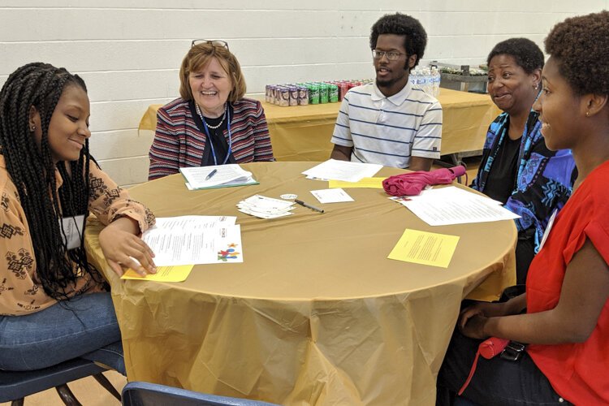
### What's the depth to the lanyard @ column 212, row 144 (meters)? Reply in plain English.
3.30 m or so.

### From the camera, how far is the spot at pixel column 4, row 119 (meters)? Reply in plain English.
About 2.32 m.

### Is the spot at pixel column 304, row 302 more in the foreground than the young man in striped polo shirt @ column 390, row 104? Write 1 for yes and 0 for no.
1

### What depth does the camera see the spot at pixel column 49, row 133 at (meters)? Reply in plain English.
Roughly 2.35 m from the viewpoint.

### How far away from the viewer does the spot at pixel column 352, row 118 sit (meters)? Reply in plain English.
Maybe 3.54 m.

